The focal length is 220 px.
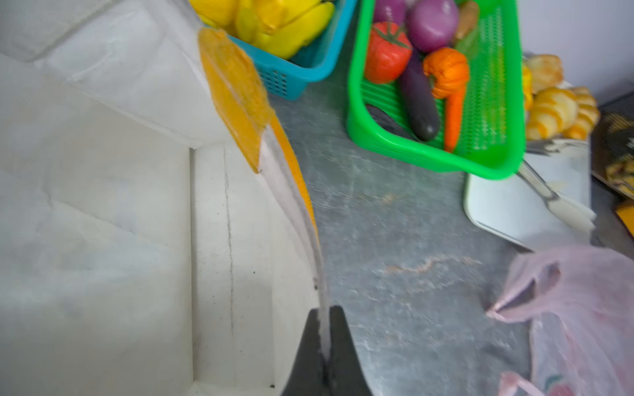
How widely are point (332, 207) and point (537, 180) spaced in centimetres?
36.8

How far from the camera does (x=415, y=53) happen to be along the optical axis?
35.6 centimetres

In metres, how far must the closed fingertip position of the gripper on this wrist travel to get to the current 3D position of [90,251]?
0.227

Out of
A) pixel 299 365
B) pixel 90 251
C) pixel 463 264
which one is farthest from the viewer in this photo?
pixel 463 264

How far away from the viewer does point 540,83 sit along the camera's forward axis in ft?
1.426

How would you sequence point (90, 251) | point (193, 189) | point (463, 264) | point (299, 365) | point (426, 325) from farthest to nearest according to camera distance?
point (463, 264), point (426, 325), point (193, 189), point (90, 251), point (299, 365)

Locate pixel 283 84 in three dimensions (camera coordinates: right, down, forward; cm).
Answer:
(-4.9, -13.5, 29.2)

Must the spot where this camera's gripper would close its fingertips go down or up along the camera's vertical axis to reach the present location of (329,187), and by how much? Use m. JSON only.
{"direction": "up", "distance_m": 0.062}

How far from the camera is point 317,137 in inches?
13.54

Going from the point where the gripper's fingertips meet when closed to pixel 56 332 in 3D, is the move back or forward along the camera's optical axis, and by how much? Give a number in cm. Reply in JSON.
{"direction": "forward", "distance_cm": 7.0}

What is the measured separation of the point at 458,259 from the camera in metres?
0.360

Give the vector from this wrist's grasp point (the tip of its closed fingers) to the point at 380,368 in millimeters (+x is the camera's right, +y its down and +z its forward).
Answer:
(82, 169, 207)

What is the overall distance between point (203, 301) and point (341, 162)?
25.5 cm

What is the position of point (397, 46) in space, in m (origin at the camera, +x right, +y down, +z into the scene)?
(0.108, -0.195, 0.311)

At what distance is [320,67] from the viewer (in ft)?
0.790

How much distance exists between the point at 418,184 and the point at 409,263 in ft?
0.394

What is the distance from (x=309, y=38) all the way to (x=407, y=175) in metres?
0.241

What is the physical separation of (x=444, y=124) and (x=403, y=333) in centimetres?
32.2

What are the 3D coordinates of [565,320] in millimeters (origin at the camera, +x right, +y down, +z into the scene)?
(400, 192, 362)

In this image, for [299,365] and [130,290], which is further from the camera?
[130,290]

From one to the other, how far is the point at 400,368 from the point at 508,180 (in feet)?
1.160

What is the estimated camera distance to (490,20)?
393mm

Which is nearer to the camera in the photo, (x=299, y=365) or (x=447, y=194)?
(x=299, y=365)

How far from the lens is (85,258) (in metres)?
0.193

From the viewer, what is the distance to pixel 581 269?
376 mm

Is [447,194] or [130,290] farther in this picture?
[447,194]

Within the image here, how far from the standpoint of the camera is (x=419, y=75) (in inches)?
13.46
